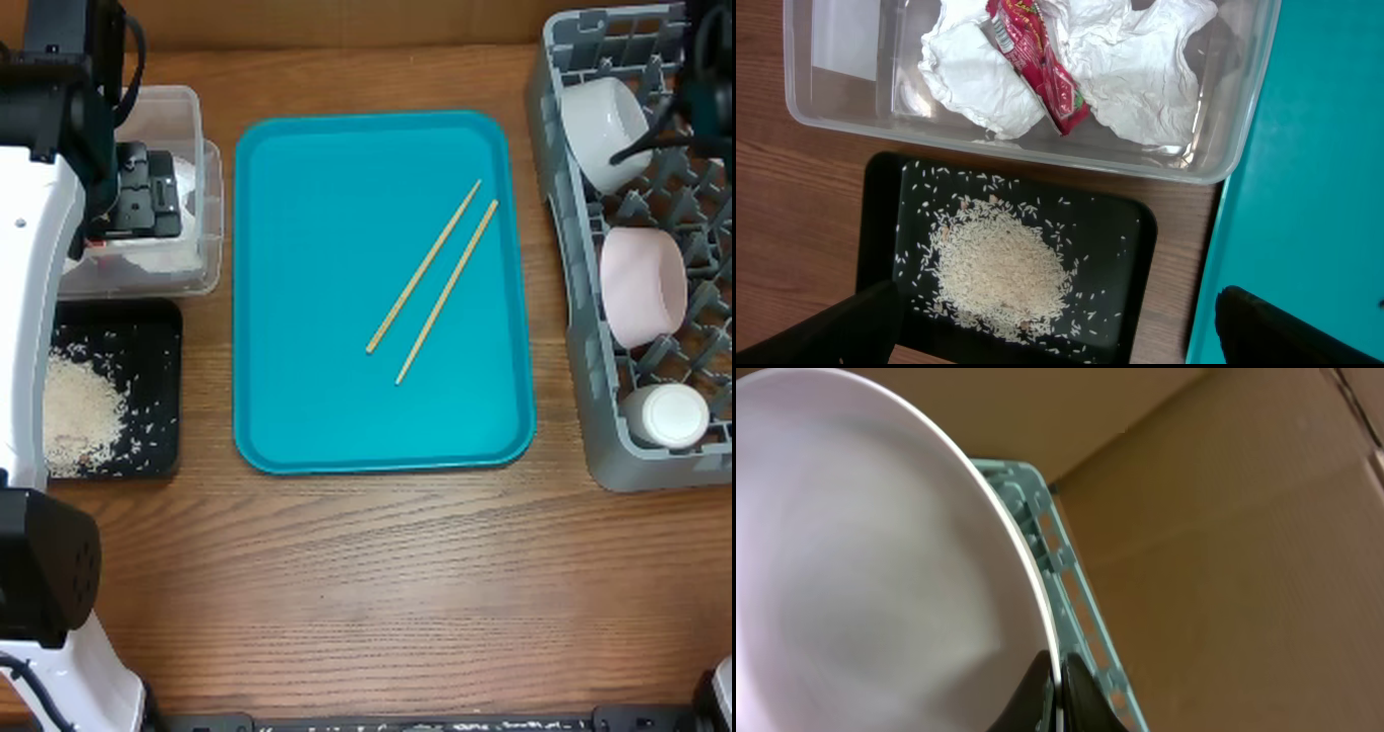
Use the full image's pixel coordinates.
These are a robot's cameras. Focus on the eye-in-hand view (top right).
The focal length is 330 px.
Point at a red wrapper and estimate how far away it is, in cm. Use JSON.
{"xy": [1038, 70], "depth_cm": 26.7}
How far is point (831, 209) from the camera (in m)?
0.371
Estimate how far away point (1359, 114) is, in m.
0.252
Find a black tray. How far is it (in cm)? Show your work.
Pixel: (882, 223)
Endpoints: (860, 244), (1142, 300)
Apparent size = √((1142 - 860)² + (300 - 244)²) = 288 px
Actual size ≈ 27.7 cm
Depth = focal length · actual size / apparent size = 330 · 27.7 / 288 = 31.7 cm
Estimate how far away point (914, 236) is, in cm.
34.6
